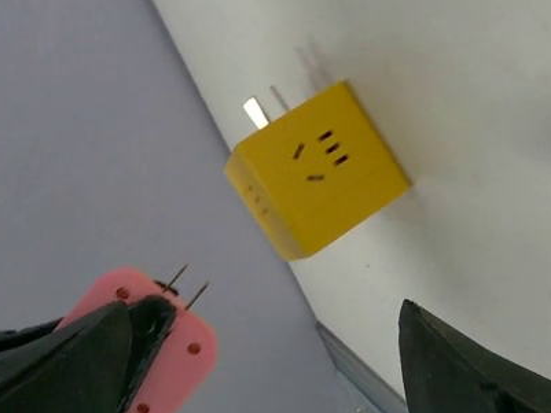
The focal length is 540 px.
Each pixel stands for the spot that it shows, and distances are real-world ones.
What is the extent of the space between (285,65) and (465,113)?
0.444 feet

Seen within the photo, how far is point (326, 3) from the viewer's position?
22.6cm

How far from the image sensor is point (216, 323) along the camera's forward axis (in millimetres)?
576

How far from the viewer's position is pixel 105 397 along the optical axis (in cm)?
12.5

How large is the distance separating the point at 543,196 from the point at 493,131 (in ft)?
0.088

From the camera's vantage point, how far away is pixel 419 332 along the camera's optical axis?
0.121 meters

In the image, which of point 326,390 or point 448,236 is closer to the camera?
point 448,236

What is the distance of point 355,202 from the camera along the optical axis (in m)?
0.239

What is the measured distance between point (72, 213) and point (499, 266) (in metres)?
0.382

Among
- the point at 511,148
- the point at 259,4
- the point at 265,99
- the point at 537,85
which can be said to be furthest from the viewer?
the point at 265,99

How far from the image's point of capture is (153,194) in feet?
1.677

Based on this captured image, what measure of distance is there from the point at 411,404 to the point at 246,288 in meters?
0.460

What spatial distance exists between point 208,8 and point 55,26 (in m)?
0.159

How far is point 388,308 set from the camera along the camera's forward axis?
377mm

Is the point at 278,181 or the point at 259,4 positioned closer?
the point at 278,181

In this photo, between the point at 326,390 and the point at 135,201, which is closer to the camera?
the point at 135,201

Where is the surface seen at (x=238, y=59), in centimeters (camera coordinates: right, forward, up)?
(-2.4, 36.1, 9.5)

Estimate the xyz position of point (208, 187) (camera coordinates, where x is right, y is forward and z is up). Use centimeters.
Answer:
(-6.6, 53.3, 1.8)

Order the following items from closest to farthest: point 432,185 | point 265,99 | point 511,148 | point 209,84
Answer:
point 511,148, point 432,185, point 265,99, point 209,84

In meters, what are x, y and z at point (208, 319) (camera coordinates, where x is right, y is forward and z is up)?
(-0.072, 0.571, -0.121)

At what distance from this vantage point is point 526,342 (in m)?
0.233

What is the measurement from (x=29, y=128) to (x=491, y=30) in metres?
0.398

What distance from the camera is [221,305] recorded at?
0.573 meters
